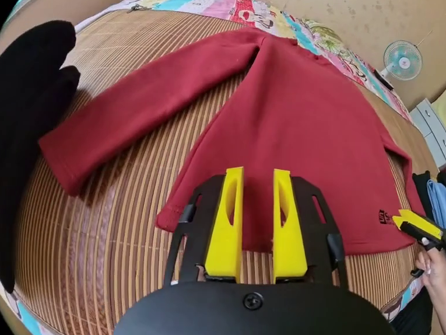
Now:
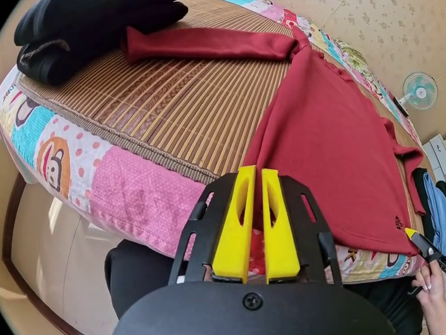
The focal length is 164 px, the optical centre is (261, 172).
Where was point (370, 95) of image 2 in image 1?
[352, 80]
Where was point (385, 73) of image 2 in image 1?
[362, 46]
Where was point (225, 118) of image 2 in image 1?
hidden
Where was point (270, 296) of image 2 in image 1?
on the gripper
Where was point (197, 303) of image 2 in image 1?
on the gripper
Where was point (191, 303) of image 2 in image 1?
on the gripper
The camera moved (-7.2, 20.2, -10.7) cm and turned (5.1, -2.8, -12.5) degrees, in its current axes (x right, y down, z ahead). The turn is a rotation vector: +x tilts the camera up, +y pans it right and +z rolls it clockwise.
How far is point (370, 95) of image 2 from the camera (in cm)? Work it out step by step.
In image 1: (352, 80)
Lens distortion: too large to triangulate
Depth ≈ 85.0 cm
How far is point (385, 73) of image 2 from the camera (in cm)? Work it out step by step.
In image 1: (362, 46)
Lens distortion: too large to triangulate
Depth ≈ 135.2 cm
